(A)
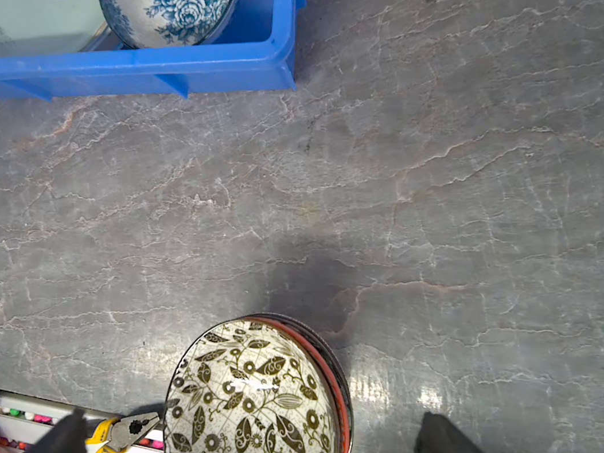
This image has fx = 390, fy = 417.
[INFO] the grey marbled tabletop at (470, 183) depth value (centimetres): 31.3
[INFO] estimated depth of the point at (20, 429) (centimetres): 37.7
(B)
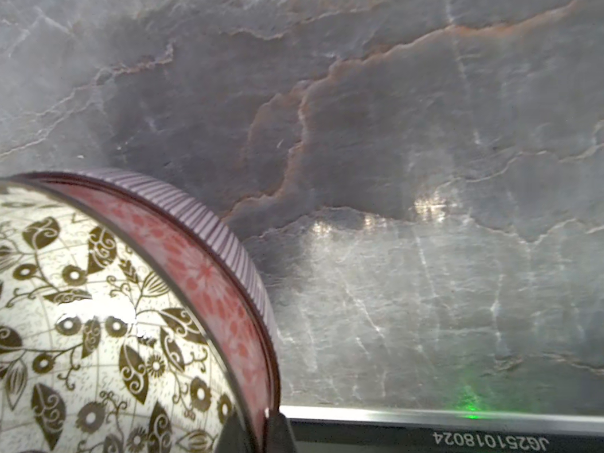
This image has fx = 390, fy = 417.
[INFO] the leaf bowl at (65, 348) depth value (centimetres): 13.9
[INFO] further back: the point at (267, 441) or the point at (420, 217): point at (420, 217)
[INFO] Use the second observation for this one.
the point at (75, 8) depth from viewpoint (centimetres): 12.9
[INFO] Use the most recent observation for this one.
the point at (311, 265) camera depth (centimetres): 15.9
